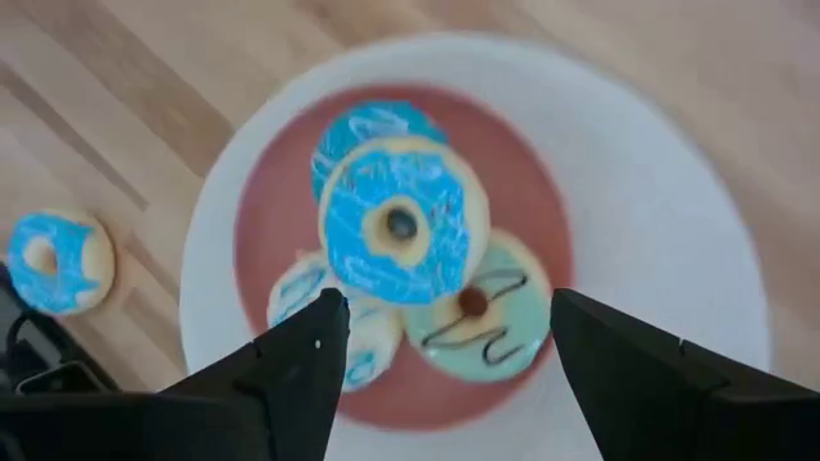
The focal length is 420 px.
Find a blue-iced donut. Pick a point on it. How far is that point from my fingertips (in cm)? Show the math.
Where the fingertips would meet: at (450, 305), depth ≈ 10.9 cm
Blue-iced donut: at (402, 178), depth ≈ 18.4 cm
Ahead = object depth - fingertip depth = 18.4 - 10.9 = 7.5 cm
Right of the fingertips ≈ -1.4 cm
Down from the fingertips ≈ -4.3 cm
Straight-line distance = √(ahead² + right² + down²) = √(7.5² + (-1.4)² + (-4.3)²) = 8.8 cm
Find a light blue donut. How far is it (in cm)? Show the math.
Position in the image: (377, 119)
Edges: (312, 163), (423, 114)
Apparent size = √((423 - 312)² + (163 - 114)²) = 121 px
True size ≈ 6.8 cm
Distance from the camera = focal length · true size / apparent size = 420 · 6.8 / 121 = 23.6 cm
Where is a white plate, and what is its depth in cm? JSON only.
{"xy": [661, 243], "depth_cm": 22.3}
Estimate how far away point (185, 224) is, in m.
0.302
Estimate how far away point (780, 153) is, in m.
0.208
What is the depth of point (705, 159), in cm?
21.6
